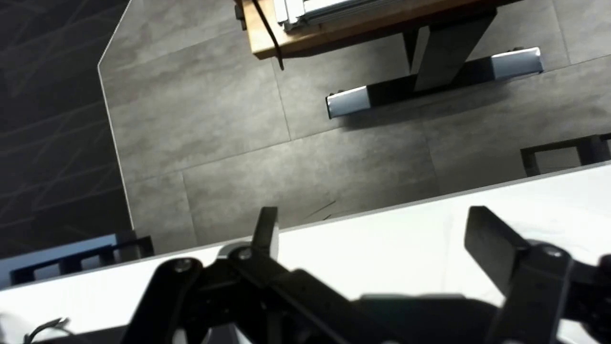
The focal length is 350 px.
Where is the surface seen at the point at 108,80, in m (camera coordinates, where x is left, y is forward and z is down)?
(0.719, 1.260, -0.340)

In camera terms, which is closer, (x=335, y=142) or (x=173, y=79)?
(x=335, y=142)

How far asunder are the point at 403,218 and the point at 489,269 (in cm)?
22.4

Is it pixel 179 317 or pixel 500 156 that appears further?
pixel 500 156

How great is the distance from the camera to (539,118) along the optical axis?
0.946m

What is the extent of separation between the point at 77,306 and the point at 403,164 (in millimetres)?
834

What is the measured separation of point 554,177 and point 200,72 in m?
1.083

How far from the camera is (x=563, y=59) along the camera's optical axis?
95.7cm

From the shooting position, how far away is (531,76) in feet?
3.111

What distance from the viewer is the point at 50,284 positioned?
1.585ft

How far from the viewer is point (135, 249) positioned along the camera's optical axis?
1181 millimetres

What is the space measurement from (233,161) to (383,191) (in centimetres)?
49.2

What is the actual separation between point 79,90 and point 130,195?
0.440 metres

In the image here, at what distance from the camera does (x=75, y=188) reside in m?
1.312

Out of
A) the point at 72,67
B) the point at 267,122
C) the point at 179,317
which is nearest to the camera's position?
the point at 179,317

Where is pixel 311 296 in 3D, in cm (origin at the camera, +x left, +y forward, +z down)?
(-0.1, 8.7, 3.0)

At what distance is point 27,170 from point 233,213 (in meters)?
0.889

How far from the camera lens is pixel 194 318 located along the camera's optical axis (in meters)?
0.100

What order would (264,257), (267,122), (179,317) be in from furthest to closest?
(267,122), (264,257), (179,317)

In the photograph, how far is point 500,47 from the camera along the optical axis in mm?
992

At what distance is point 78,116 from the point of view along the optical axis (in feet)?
4.260

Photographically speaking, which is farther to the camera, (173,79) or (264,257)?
(173,79)

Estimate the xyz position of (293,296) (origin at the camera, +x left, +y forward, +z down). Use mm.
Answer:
(4, 87, 30)
